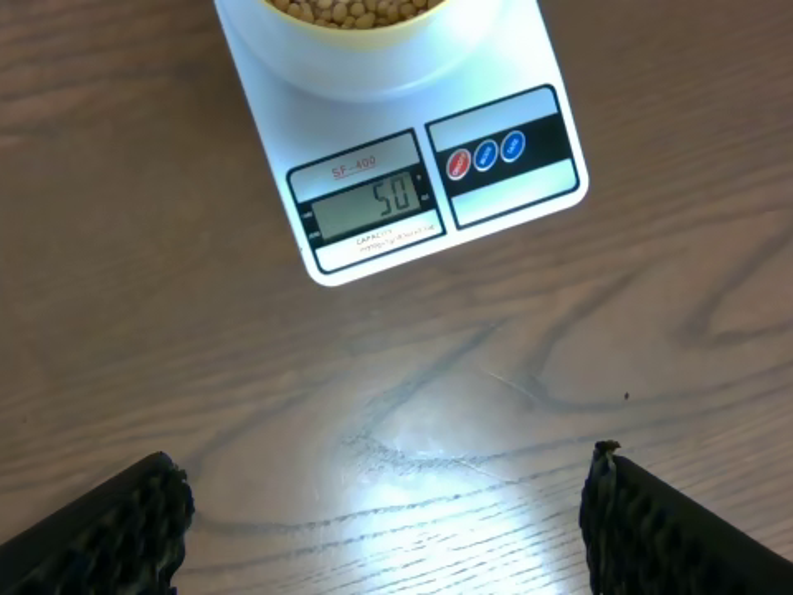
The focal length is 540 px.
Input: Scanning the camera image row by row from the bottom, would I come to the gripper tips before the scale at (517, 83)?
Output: yes
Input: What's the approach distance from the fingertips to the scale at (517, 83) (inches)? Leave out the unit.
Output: 8.5
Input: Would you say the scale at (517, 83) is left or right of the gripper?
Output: right
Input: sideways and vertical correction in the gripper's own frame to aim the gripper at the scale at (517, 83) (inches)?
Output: right 2.6 and up 2.0
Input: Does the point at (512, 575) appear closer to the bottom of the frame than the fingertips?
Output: yes
